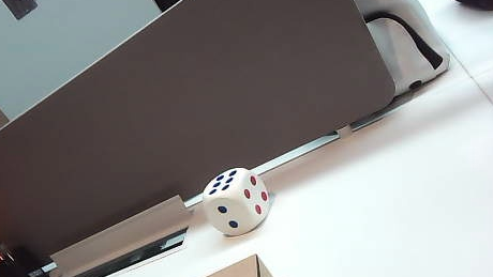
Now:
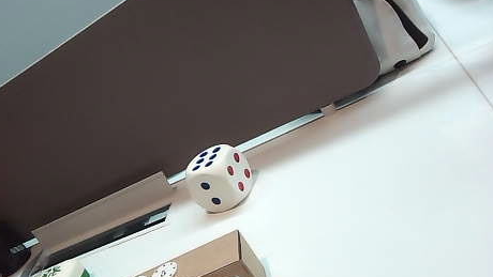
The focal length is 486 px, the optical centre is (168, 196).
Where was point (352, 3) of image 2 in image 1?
[365, 27]
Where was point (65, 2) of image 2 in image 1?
[82, 30]
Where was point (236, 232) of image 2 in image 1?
[254, 256]
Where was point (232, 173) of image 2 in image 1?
[248, 196]
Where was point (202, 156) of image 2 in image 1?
[218, 180]
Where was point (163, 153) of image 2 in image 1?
[178, 178]
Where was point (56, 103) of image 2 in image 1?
[74, 129]
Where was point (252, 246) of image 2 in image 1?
[271, 271]
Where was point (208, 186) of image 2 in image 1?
[225, 210]
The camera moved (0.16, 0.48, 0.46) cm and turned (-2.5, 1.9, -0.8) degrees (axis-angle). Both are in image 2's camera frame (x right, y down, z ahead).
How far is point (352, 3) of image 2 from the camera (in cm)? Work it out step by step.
In image 1: (365, 27)
Lens distortion: small
Without the rotation = (365, 27) rotated by (2.5, -1.9, 0.8) degrees = (352, 8)
Parallax in y = 8 - 3 = 5 px, too small to triangulate
Estimated depth ≈ 73.4 cm
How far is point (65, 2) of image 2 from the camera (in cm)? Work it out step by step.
In image 1: (82, 30)
Lens distortion: small
Without the rotation = (82, 30) rotated by (2.5, -1.9, 0.8) degrees = (66, 3)
Parallax in x = 66 - 65 = 1 px, too small to triangulate
Estimated depth ≈ 240.5 cm
